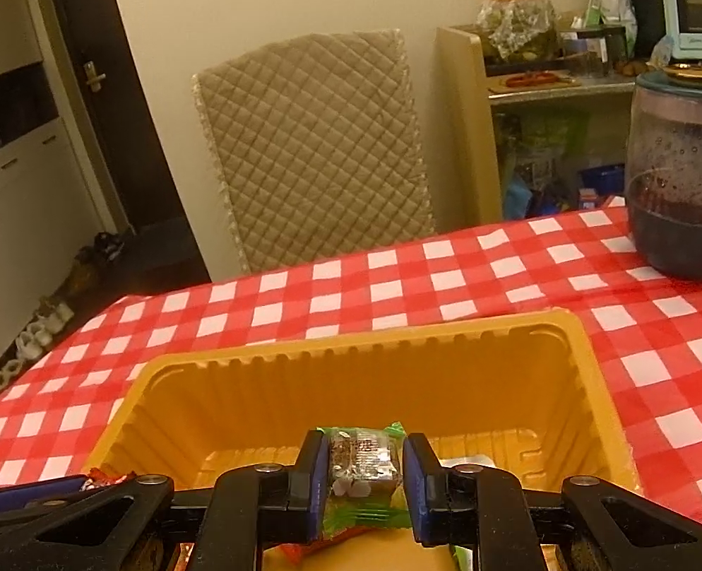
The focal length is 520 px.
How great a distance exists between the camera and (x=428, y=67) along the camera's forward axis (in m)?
1.17

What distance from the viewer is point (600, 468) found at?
19.5 cm

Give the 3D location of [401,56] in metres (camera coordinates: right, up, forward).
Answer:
(0.097, 0.454, 0.973)

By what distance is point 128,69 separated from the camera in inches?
105.06

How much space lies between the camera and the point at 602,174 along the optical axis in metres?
1.10

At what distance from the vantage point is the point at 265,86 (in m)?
1.00

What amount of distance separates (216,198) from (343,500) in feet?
4.35

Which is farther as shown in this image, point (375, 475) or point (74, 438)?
point (74, 438)

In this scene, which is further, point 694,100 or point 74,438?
point 74,438

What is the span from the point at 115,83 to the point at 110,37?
0.28 meters

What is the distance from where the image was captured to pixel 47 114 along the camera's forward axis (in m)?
2.58

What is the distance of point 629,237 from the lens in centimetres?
45.3

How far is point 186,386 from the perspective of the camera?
330 mm

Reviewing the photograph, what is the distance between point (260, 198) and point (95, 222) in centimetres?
228.9

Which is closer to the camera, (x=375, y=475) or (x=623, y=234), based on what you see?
(x=375, y=475)

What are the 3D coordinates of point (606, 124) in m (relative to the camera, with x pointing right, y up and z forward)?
(0.646, 0.419, 1.194)

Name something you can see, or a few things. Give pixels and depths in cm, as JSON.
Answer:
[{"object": "green-edged snack pack", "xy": [359, 458], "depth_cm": 13.0}]

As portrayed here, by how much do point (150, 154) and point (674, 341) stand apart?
3084 millimetres
